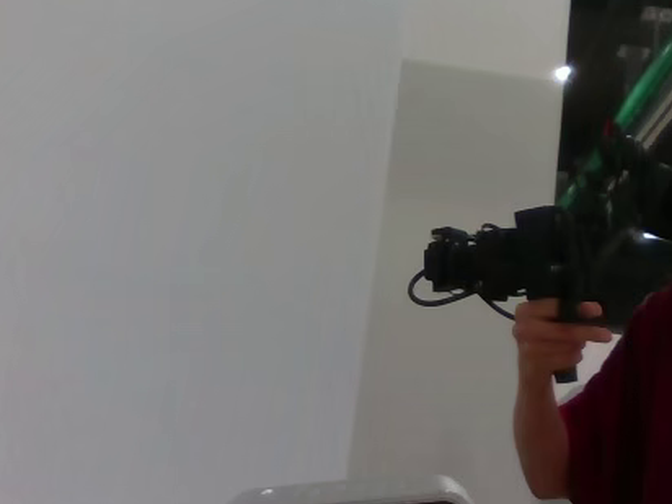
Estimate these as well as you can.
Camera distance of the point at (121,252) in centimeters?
87
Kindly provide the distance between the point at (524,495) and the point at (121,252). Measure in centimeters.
122
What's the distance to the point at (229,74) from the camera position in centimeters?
94
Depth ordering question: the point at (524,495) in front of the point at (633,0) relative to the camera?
yep
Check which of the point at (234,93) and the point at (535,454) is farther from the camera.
point at (535,454)
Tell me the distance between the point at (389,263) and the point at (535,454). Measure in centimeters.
89
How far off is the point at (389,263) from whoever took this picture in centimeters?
197
